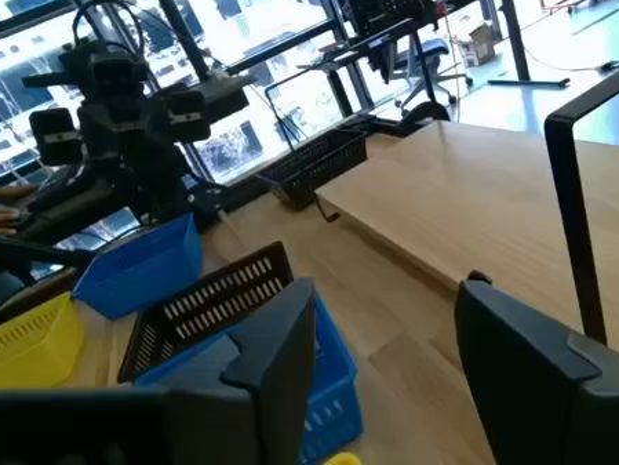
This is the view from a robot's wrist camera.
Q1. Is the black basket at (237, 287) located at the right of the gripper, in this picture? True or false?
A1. False.

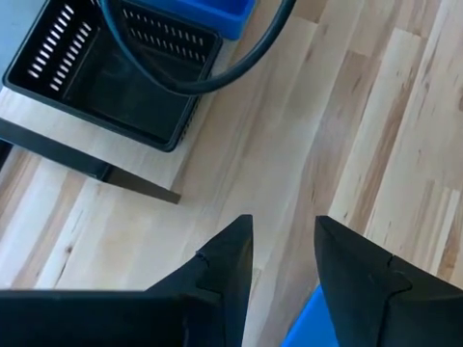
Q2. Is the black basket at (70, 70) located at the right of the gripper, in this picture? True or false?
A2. False.

